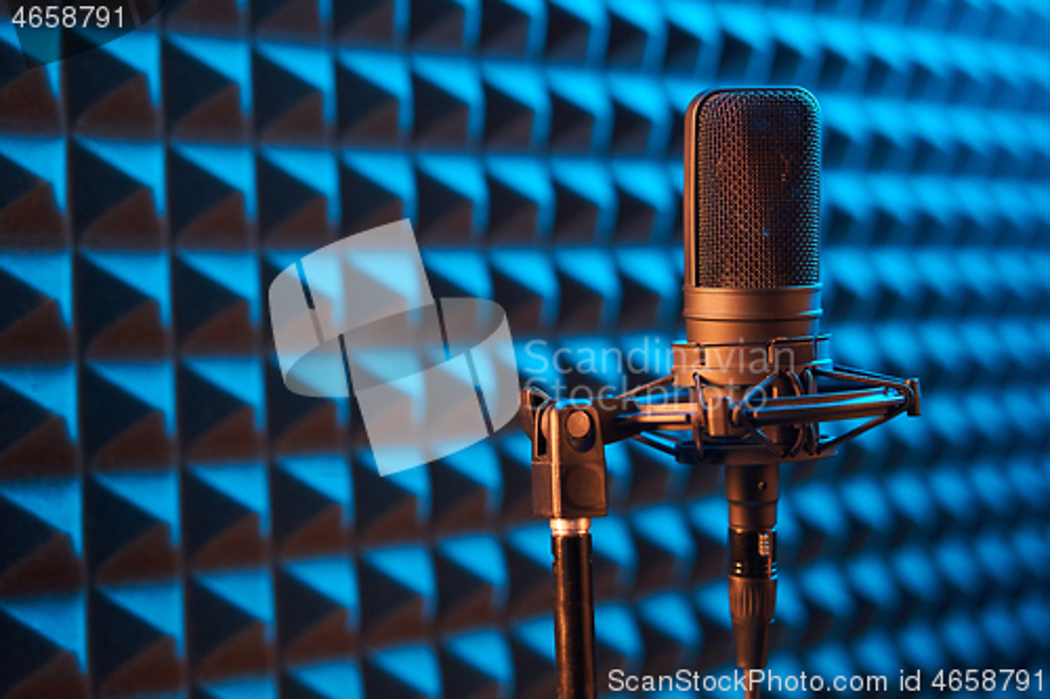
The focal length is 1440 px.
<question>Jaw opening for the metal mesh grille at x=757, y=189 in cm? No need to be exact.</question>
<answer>approximately 5 cm</answer>
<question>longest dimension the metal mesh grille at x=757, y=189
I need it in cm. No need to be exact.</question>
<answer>approximately 8 cm</answer>
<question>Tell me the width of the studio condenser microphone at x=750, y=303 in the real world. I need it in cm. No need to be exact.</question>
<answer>approximately 5 cm</answer>
